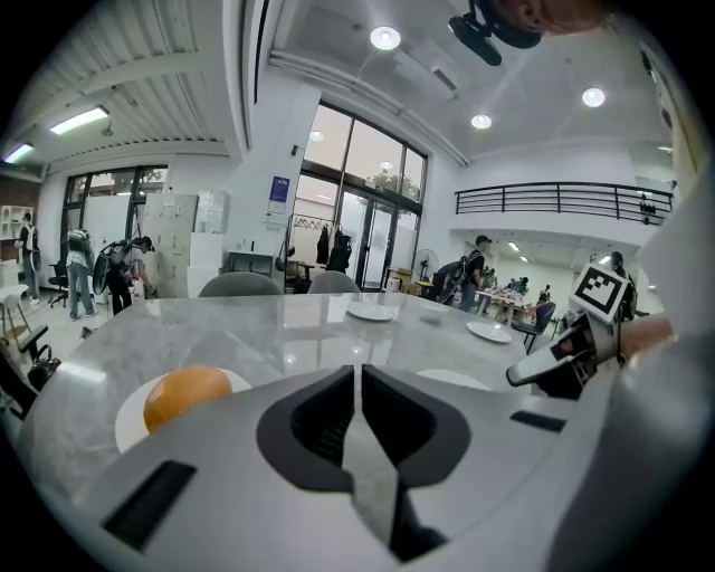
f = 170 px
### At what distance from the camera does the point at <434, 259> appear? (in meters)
4.41

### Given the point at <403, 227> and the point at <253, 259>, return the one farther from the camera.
point at <403, 227>

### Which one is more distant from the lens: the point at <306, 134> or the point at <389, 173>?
point at <389, 173>

